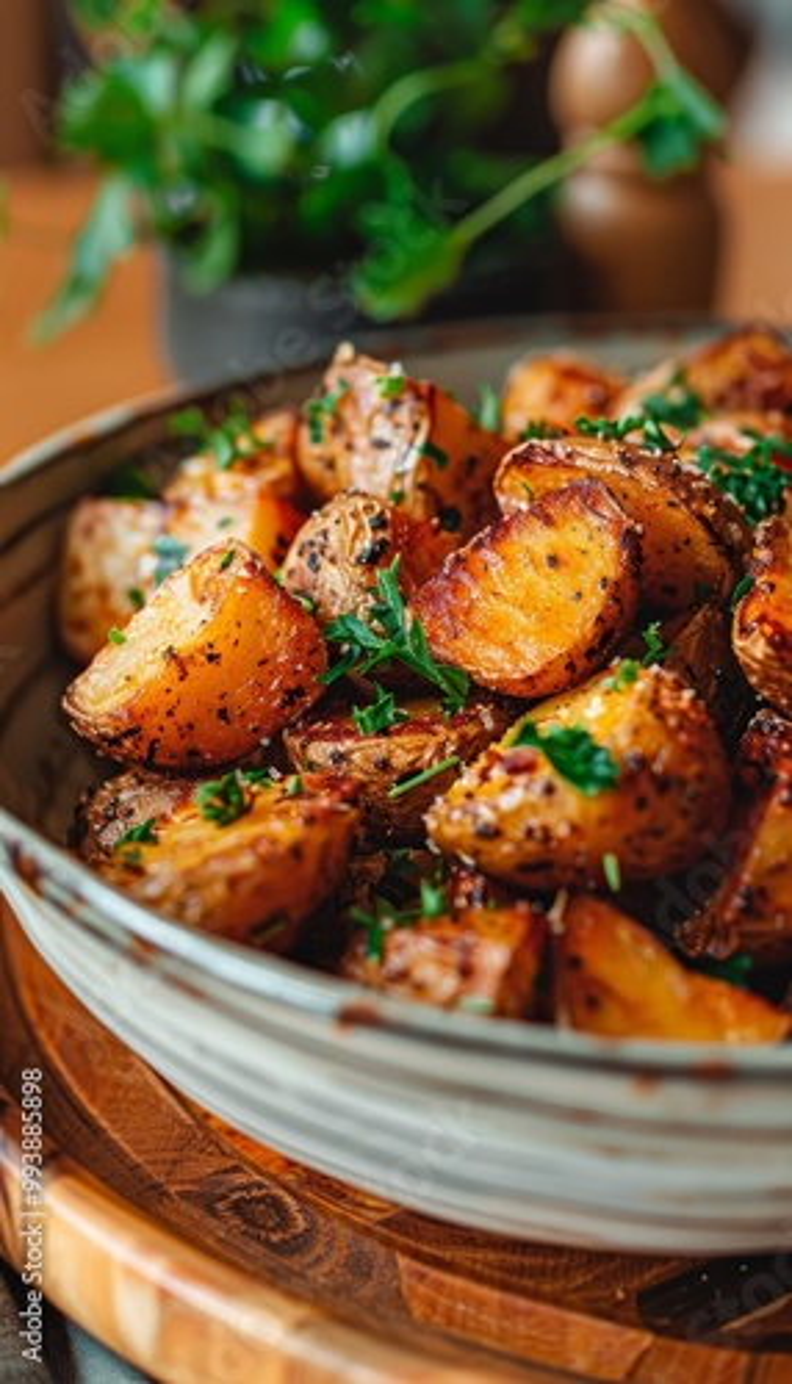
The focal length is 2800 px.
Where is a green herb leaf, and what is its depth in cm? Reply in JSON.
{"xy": [571, 757], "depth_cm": 49.1}
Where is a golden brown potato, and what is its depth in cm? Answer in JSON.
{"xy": [610, 795], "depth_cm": 48.2}
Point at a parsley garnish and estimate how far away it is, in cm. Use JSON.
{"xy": [391, 643], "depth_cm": 53.6}
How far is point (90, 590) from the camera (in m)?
0.64
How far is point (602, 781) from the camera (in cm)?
48.3
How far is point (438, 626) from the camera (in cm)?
53.9
